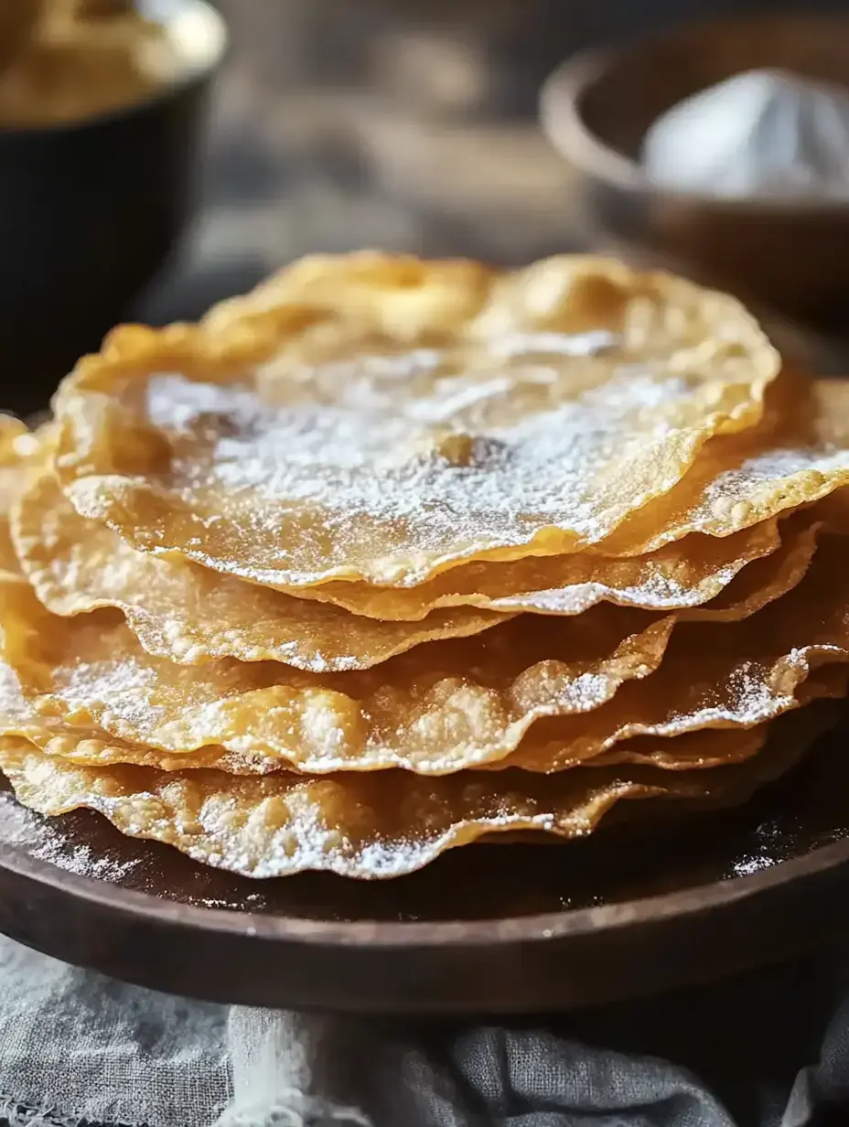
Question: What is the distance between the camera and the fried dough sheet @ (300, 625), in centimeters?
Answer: 45.0 centimeters.

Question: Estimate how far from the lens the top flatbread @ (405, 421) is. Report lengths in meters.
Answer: Depth: 0.508 meters.

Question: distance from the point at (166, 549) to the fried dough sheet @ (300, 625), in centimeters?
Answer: 3.5 centimeters

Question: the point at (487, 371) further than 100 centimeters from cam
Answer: No.

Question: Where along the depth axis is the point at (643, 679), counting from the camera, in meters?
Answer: Roughly 0.447 meters.

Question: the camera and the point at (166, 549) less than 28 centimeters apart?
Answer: No.

